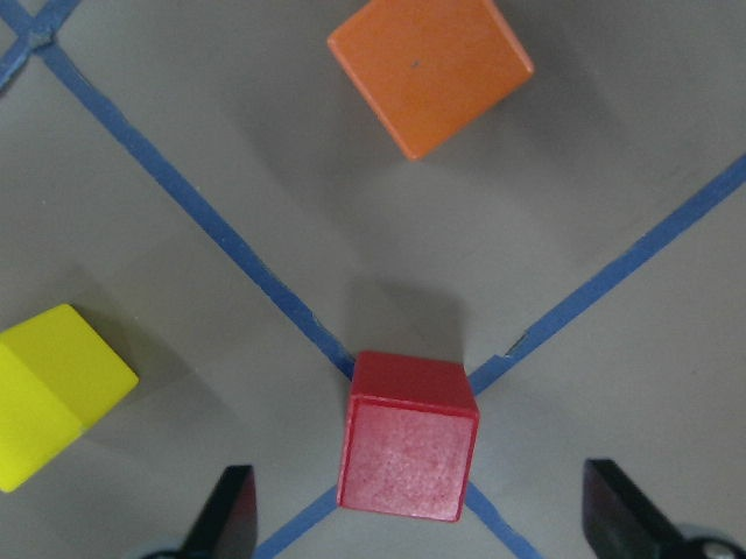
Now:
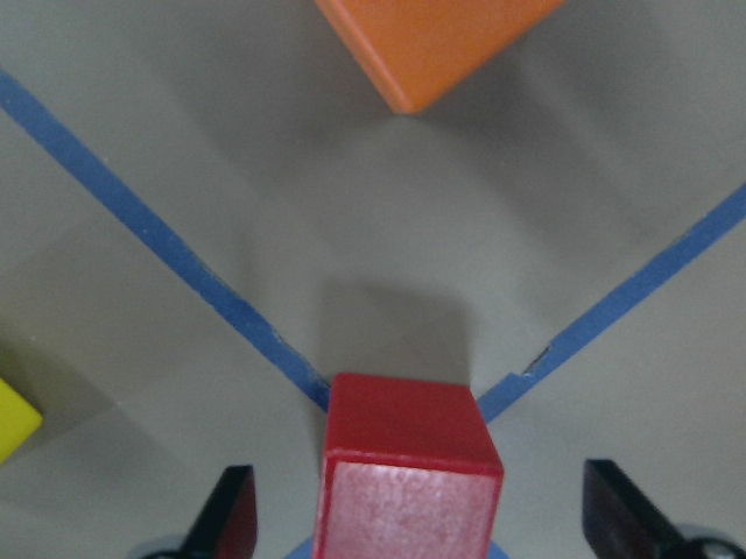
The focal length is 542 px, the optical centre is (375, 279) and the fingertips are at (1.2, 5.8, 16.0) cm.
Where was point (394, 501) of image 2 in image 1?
[399, 434]
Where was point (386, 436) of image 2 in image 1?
[394, 387]
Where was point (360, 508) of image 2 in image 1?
[374, 439]
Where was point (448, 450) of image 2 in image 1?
[439, 398]
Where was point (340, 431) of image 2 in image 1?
[362, 383]
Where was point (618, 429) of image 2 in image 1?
[582, 404]
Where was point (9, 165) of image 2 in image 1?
[130, 191]
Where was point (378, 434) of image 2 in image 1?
[389, 386]
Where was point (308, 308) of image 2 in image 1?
[340, 300]
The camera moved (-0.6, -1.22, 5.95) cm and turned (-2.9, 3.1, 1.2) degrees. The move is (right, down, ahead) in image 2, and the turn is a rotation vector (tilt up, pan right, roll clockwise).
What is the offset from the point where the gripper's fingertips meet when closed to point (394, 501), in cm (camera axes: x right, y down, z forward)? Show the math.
Match in image 1: (399, 434)
Lens distortion: small
With the camera's turn undone = (399, 434) rotated by (2.9, -3.1, -1.2) degrees = (372, 404)
Disparity in y = 404 - 501 = -97 px
Pixels from centre = 404 - 279 = 125 px
Depth = (focal length · move down - pixels from centre · move ahead) / disparity = (542 · (-1.22) - 125 · 5.95) / (-97) = (-661.24 - 743.75) / (-97) = -1404.99 / (-97) = 14.5 cm
Right of the camera = (x - centre x) · depth / focal length = (394 - 375) · 14.5 / 542 = 0.5 cm
Down from the camera = (y - centre y) · depth / focal length = (501 - 279) · 14.5 / 542 = 5.9 cm
From the fingertips = (right, down, depth) - fingertips = (0.5, 5.9, 14.5) - (1.2, 5.8, 16.0) = (-0.7, 0.1, -1.5) cm
If I closed now, would that point be between the fingertips? yes
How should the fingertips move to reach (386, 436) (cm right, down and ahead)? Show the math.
Match in image 1: (394, 387)
Lens distortion: small
With the camera's turn undone = (394, 387) rotated by (2.9, -3.1, -1.2) degrees = (367, 359)
Disparity in y = 359 - 436 = -77 px
Pixels from centre = 359 - 279 = 80 px
Depth = (focal length · move down - pixels from centre · move ahead) / disparity = (542 · (-1.22) - 80 · 5.95) / (-77) = (-661.24 - 476) / (-77) = -1137.24 / (-77) = 14.8 cm
Right of the camera = (x - centre x) · depth / focal length = (386 - 375) · 14.8 / 542 = 0.3 cm
Down from the camera = (y - centre y) · depth / focal length = (436 - 279) · 14.8 / 542 = 4.3 cm
From the fingertips = (right, down, depth) - fingertips = (0.3, 4.3, 14.8) - (1.2, 5.8, 16.0) = (-0.9, -1.5, -1.2) cm
If I closed now, would that point be between the fingertips? maybe
